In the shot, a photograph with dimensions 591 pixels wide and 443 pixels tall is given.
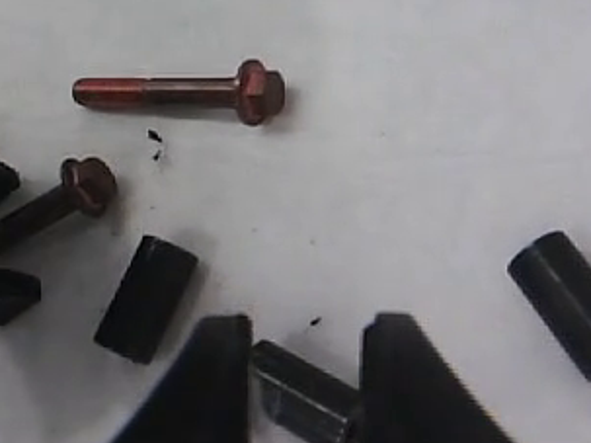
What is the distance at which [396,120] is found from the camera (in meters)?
0.276

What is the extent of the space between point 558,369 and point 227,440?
0.167 meters

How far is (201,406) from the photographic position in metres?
0.094

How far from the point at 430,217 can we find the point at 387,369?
16.6cm

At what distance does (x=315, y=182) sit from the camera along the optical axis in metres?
0.279

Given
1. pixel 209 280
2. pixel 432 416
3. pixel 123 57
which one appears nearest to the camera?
pixel 432 416

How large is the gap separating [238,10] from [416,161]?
0.265 feet

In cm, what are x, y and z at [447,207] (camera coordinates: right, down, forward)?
(4.2, -0.4, 26.4)

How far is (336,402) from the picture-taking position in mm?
246

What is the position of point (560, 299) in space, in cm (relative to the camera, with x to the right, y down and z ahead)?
(6.4, 1.9, 23.5)

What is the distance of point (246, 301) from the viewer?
0.901ft

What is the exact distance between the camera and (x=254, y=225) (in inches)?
11.07

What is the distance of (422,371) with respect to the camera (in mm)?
101

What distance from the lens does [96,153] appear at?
0.306 meters

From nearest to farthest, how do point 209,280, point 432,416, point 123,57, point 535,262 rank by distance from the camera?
point 432,416
point 535,262
point 209,280
point 123,57

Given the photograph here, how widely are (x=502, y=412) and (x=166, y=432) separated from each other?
0.170 metres

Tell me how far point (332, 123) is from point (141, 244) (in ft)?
0.216

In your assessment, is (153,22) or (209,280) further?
(153,22)

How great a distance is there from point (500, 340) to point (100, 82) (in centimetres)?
14.7

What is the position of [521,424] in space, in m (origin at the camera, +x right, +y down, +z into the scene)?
(0.056, 0.050, 0.242)

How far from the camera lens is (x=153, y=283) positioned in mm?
271

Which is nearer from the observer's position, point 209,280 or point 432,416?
point 432,416

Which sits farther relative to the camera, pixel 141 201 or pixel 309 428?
pixel 141 201
